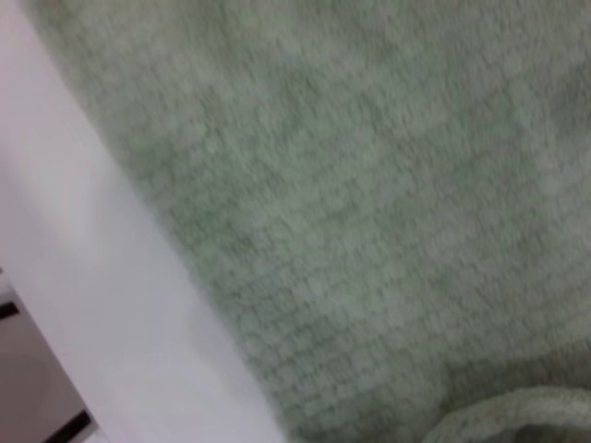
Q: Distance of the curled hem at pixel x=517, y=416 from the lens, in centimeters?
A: 22.1 cm.
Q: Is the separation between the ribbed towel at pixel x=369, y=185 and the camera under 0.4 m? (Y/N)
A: Y.
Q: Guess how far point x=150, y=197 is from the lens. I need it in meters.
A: 0.234 m.
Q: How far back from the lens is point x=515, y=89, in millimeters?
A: 207 mm.
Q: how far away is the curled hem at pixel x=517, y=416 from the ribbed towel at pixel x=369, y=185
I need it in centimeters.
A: 10.8 cm.
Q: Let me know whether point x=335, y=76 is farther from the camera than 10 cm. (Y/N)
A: Y.
